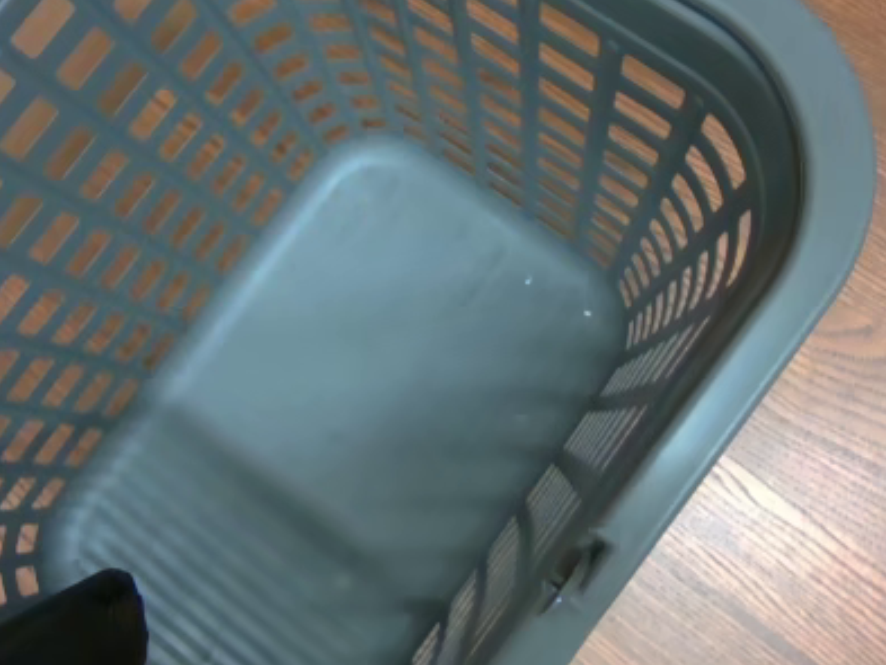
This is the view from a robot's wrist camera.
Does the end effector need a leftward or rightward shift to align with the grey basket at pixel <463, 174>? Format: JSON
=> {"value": "left"}
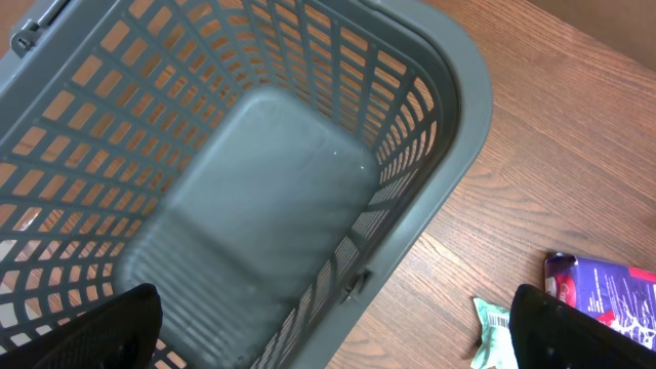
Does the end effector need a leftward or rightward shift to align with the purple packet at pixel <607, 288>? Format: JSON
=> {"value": "right"}
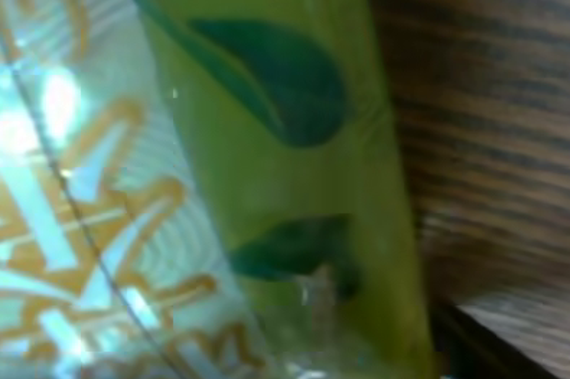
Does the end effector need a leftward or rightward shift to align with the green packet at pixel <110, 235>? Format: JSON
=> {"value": "left"}
